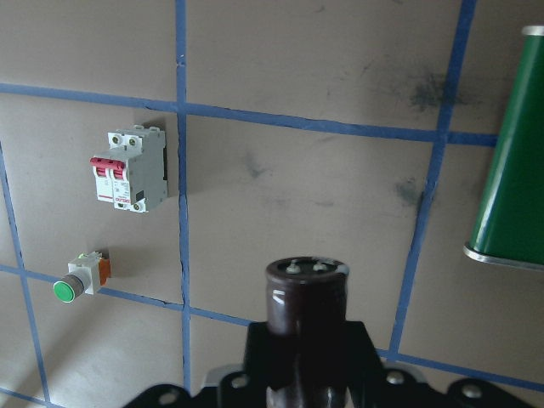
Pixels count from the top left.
> Of the two, the breaker at (129, 169) and the capacitor at (306, 297), which one is farther back?
breaker
> What's the camera depth reading for the point at (347, 36)? (in inches) Digits only.
12.9
> Checking: how far is the breaker at (129, 169) from the capacitor at (306, 297)? (in inches) Digits only.
10.4
> What is the true 3D distance from the point at (347, 36) to the point at (529, 229)? (in inches) Digits only.
8.1
> how about the point at (233, 244), is it farther than 23 inches from the camera
True or false?
false
> How much is the distance from the point at (516, 59) to the point at (233, 244)? (in inches) Digits only.
12.0
> Give the 3D distance separating the point at (268, 342) and the point at (179, 259). (in inches) Digits only.
12.9
> Estimate the distance from the camera to the point at (529, 229). (in inches) Digits only.
10.7
